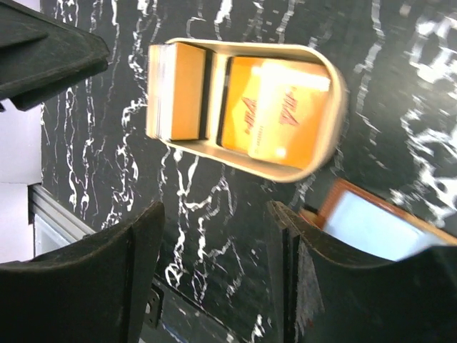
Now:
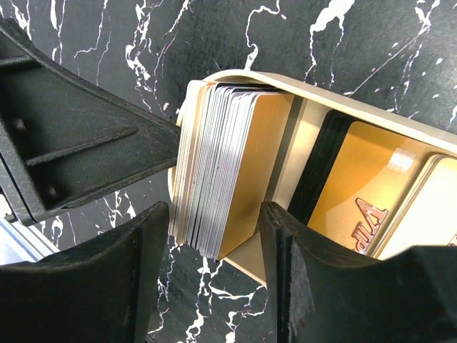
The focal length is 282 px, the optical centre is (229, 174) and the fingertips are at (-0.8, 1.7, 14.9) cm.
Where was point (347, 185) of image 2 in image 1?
[237, 92]
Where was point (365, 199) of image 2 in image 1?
[246, 96]
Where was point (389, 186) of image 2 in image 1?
[254, 85]
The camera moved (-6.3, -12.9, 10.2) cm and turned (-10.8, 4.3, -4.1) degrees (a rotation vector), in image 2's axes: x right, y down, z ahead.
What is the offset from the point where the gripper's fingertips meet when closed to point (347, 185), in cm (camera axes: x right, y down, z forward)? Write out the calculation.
In image 1: (237, 92)
Lens distortion: small
Corrected for the turn = (237, 92) rotated by (10.8, -4.3, 4.1) degrees = (224, 30)
Shift in y = 30 - 185 = -155 px
Pixels from centre = 30 - 174 = -144 px
Depth = (focal length × move down - pixels from centre × move ahead) / shift = (282 × (-12.9) - (-144) × 10.2) / (-155) = (-3637.8 - (-1468.8)) / (-155) = -2169 / (-155) = 14.0 cm
Right of the camera = (x - centre x) × depth / focal length = (347 - 229) × 14.0 / 282 = 5.9 cm
Down from the camera = (y - centre y) × depth / focal length = (185 - 174) × 14.0 / 282 = 0.5 cm
From the fingertips = (right, down, depth) - fingertips = (5.9, 0.5, 14.0) - (-0.8, 1.7, 14.9) = (6.7, -1.2, -0.9) cm
Between the fingers? no
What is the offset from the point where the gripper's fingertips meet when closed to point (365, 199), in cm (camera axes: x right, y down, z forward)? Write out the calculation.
In image 1: (246, 96)
Lens distortion: small
Corrected for the turn = (246, 96) rotated by (10.8, -4.3, 4.1) degrees = (233, 36)
Shift in y = 36 - 199 = -163 px
Pixels from centre = 36 - 174 = -138 px
Depth = (focal length × move down - pixels from centre × move ahead) / shift = (282 × (-12.9) - (-138) × 10.2) / (-163) = (-3637.8 - (-1407.6)) / (-163) = -2230.2 / (-163) = 13.7 cm
Right of the camera = (x - centre x) × depth / focal length = (365 - 229) × 13.7 / 282 = 6.6 cm
Down from the camera = (y - centre y) × depth / focal length = (199 - 174) × 13.7 / 282 = 1.2 cm
From the fingertips = (right, down, depth) - fingertips = (6.6, 1.2, 13.7) - (-0.8, 1.7, 14.9) = (7.4, -0.5, -1.2) cm
Between the fingers? no
